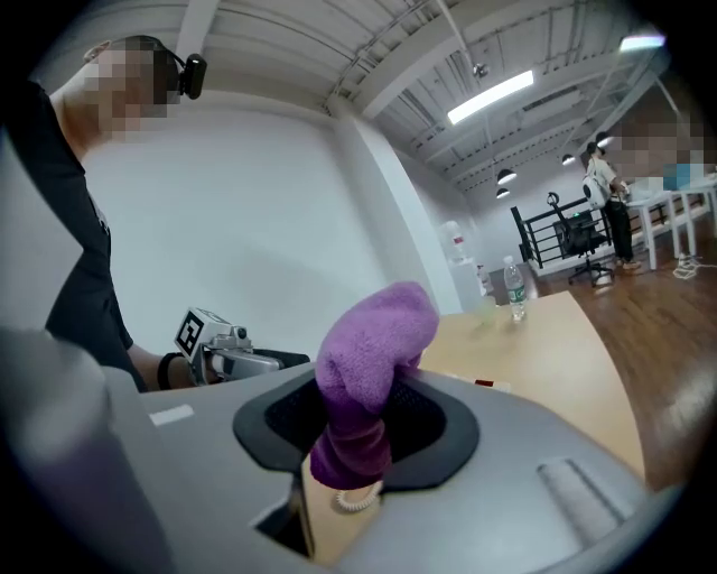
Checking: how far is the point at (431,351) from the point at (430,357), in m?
0.035 metres
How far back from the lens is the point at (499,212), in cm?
408.0 centimetres
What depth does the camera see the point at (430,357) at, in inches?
21.5 inches
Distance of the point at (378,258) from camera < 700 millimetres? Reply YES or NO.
NO
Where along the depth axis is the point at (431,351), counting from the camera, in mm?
577 millimetres
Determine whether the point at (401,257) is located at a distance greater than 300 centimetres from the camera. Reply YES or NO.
NO
